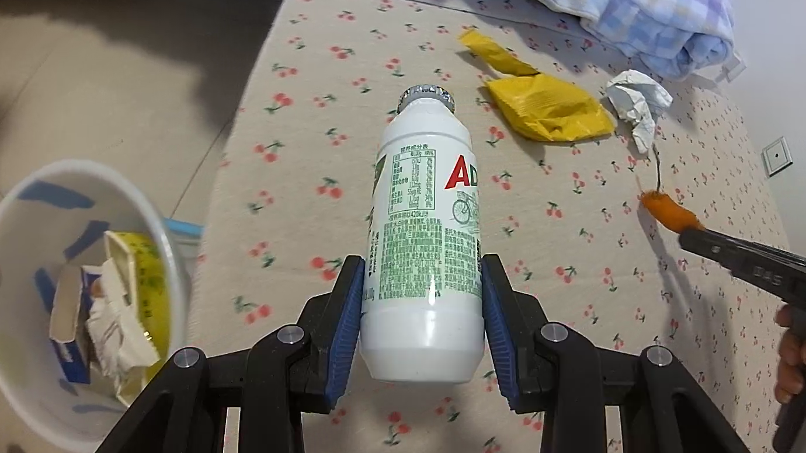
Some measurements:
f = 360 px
Question: To get to the paper at x=637, y=102, which way along the depth axis does the white plastic bottle at x=424, y=236 move, closer to the camera or farther from it?
Answer: farther

Question: How does the white plastic bottle at x=424, y=236 compare with the cherry-print bed cover at x=576, y=276 in distance from the camera? Answer closer or farther.
Answer: closer

Question: The cherry-print bed cover at x=576, y=276 stays where it is. Does the white plastic bottle at x=424, y=236 need to be moved left or right to reach it?
Answer: right

Question: To end up at the white plastic bottle at x=424, y=236, should the wrapper at x=545, y=107 be nudged left or right?
Answer: left

Question: Relative to where the white plastic bottle at x=424, y=236 is, is the wrapper at x=545, y=107 farther from the lens or closer to it?
Answer: farther

Question: in the frame, does the paper at x=637, y=102 sit left or right of the white plastic bottle at x=424, y=236?
Answer: right

Question: Starting at the paper at x=637, y=102 in the picture, would you move down or up to reach the cherry-print bed cover at x=576, y=276?
Answer: down

Question: Considering the gripper fingers open to 7 centimetres, is the white plastic bottle at x=424, y=236 narrow enough to fit between them? Yes or no?
Answer: Yes

